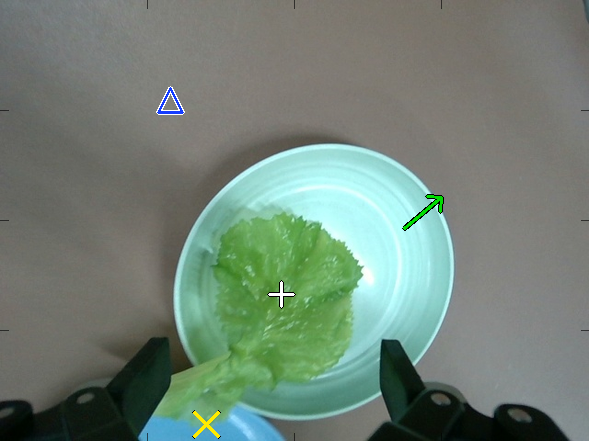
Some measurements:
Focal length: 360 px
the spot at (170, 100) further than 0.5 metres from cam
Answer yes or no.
no
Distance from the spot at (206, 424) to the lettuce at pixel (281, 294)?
approximately 0.095 metres
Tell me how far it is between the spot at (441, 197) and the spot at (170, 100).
approximately 0.208 metres
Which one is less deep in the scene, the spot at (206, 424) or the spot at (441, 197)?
the spot at (206, 424)
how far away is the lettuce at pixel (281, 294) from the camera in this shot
approximately 0.243 metres
